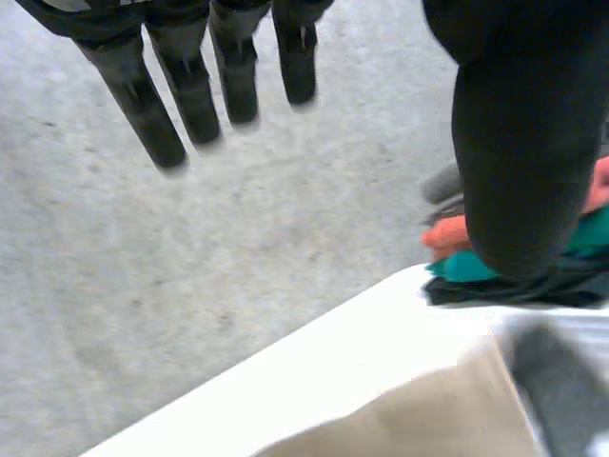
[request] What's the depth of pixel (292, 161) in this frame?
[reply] Somewhere near 0.725 m.
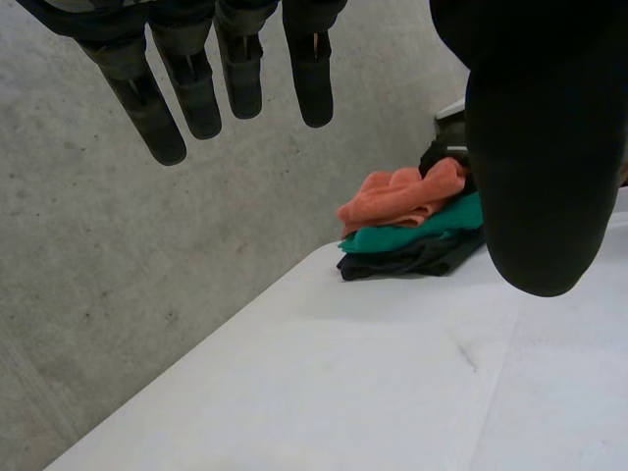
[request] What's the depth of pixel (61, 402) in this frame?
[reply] Somewhere near 0.554 m.
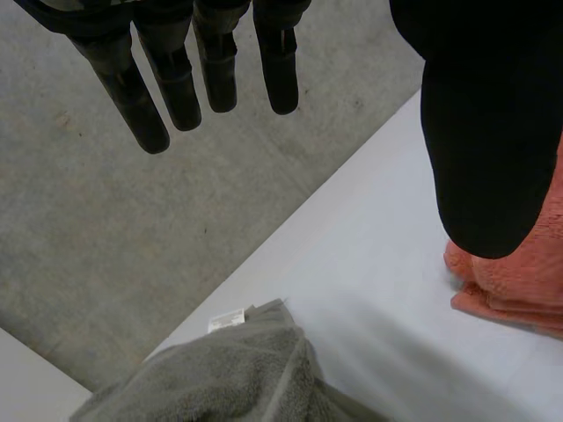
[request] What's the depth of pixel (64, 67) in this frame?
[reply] Somewhere near 0.582 m.
